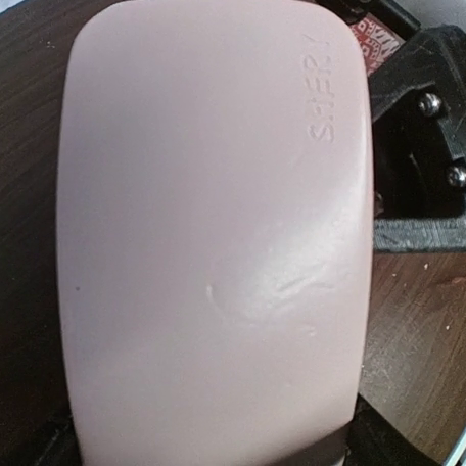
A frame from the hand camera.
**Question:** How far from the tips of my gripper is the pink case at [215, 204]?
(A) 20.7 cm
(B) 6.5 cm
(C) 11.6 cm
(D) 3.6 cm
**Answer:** B

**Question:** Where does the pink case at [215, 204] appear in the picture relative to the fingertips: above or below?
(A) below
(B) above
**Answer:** B

